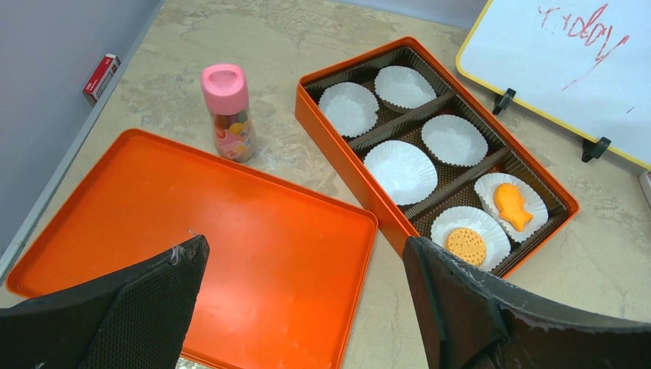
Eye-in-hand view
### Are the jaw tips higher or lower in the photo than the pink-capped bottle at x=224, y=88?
In the photo, the jaw tips appear lower than the pink-capped bottle at x=224, y=88.

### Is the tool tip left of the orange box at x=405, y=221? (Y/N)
Y

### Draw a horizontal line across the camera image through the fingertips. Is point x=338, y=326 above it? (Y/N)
N.

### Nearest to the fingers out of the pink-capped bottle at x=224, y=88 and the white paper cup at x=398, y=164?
The pink-capped bottle is the closer one.

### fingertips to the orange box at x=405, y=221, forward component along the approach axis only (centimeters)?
I'd say 12.0 cm.

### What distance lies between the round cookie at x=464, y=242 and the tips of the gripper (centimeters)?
Looks like 29.0 cm.

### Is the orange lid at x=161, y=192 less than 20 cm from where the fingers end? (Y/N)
N

